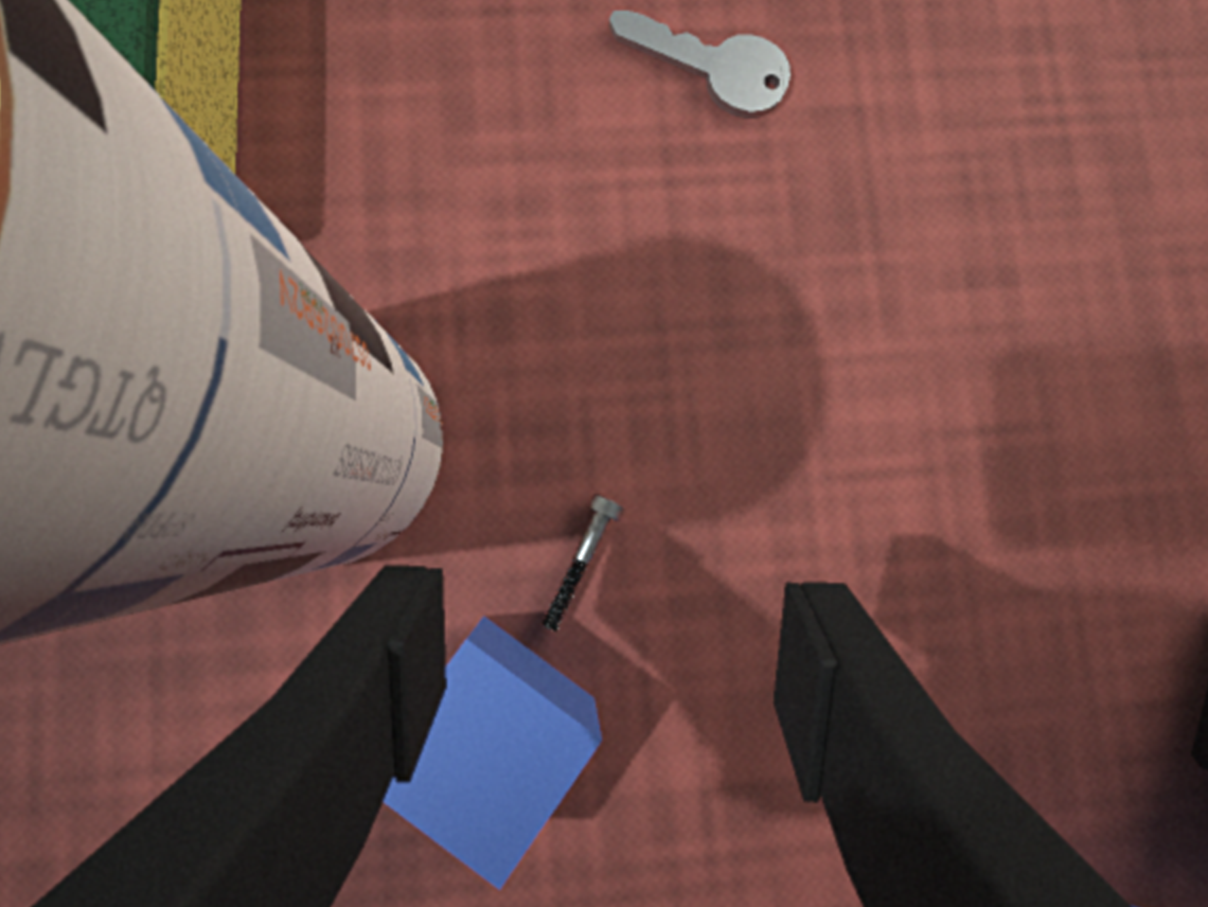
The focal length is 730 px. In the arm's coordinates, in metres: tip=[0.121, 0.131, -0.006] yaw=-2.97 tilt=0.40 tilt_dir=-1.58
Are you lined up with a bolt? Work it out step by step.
Bolt: pixel (581, 556)
Spot straight below the gripper: (591, 590)
Error right in the picture: about -0.003 m
Error up in the picture: about 0.008 m
Picture right, in the arm's axes = (cos(yaw), sin(yaw)) = (cos(-2.97), sin(-2.97)) = (-0.985, -0.171)
Picture up, in the arm's axes = (-sin(yaw), cos(yaw)) = (0.171, -0.985)
Move = error right * picture right + error up * picture up = -0.003 * (-0.985, -0.171) + 0.008 * (0.171, -0.985) = (0.004, -0.007) m
Goal = tip + move = (0.121, 0.131) + (0.004, -0.007) = (0.125, 0.124) m
Length of the move = sqrt(0.004^2 + (-0.007)^2) = 0.008 m
Lined up (within 0.02 m)? 0.008 < 0.02, so yes
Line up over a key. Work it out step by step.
Key: pixel (719, 64)
Spot straight below the gripper: (591, 590)
Error right in the picture: about 0.024 m
Error up in the picture: about 0.124 m
Picture right, in the arm's axes = (cos(yaw), sin(yaw)) = (cos(-2.97), sin(-2.97)) = (-0.985, -0.171)
Picture up, in the arm's axes = (-sin(yaw), cos(yaw)) = (0.171, -0.985)
Move = error right * picture right + error up * picture up = 0.024 * (-0.985, -0.171) + 0.124 * (0.171, -0.985) = (-0.002, -0.126) m
Goal = tip + move = (0.121, 0.131) + (-0.002, -0.126) = (0.119, 0.005) m
Length of the move = sqrt((-0.002)^2 + (-0.126)^2) = 0.126 m
Lined up before moving (within 0.02 m)? 0.126 >= 0.02, so no
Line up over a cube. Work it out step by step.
Cube: pixel (496, 753)
Spot straight below the gripper: (591, 590)
Error right in the picture: about -0.016 m
Error up in the picture: about -0.025 m
Picture right, in the arm's axes = (cos(yaw), sin(yaw)) = (cos(-2.97), sin(-2.97)) = (-0.985, -0.171)
Picture up, in the arm's axes = (-sin(yaw), cos(yaw)) = (0.171, -0.985)
Move = error right * picture right + error up * picture up = -0.016 * (-0.985, -0.171) + (-0.025) * (0.171, -0.985) = (0.011, 0.027) m
Goal = tip + move = (0.121, 0.131) + (0.011, 0.027) = (0.132, 0.158) m
Length of the move = sqrt(0.011^2 + 0.027^2) = 0.029 m
Lined up before moving (within 0.02 m)? 0.029 >= 0.02, so no
